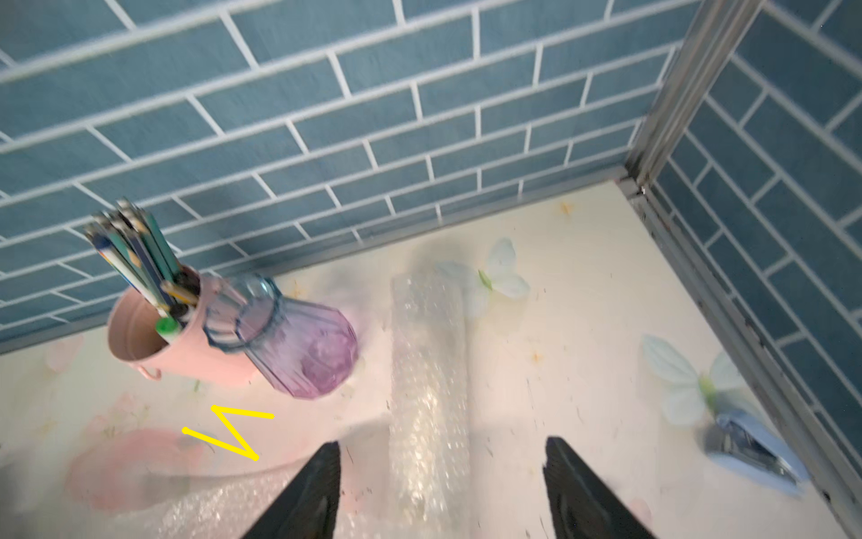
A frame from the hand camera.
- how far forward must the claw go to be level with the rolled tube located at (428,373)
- 14.3 cm
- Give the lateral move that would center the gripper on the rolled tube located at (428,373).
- left by 0.6 cm
